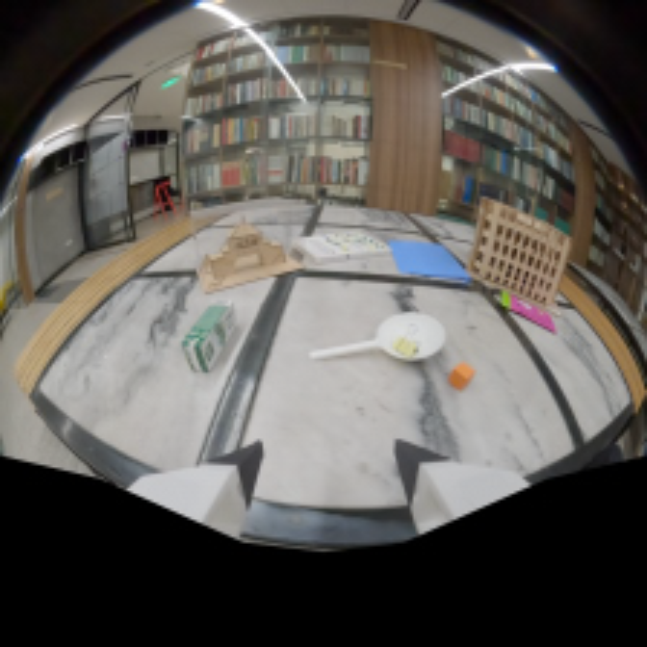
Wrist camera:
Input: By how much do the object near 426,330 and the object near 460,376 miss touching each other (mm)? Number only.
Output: 47
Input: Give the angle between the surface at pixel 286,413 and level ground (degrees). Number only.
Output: 0
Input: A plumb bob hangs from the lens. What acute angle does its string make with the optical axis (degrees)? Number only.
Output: 55
